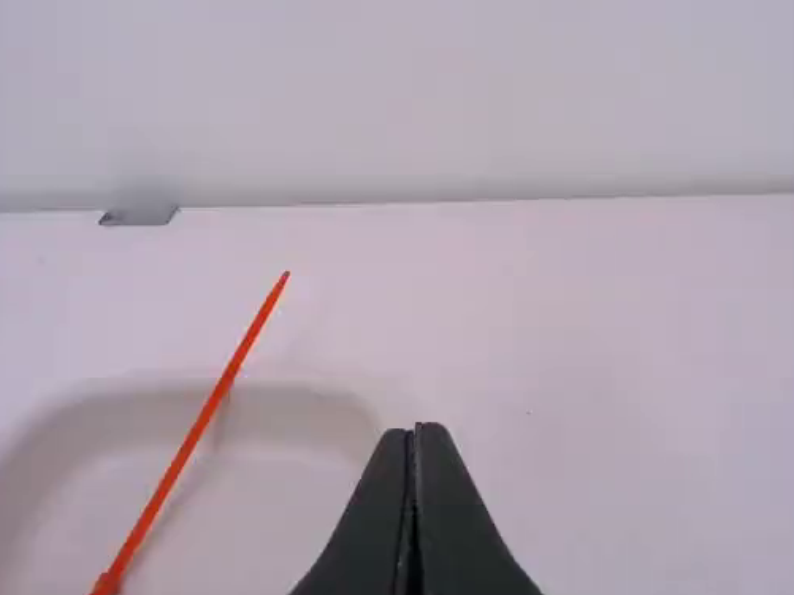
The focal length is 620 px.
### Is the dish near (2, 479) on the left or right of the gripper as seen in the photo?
left

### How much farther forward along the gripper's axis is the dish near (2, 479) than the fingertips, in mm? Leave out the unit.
134

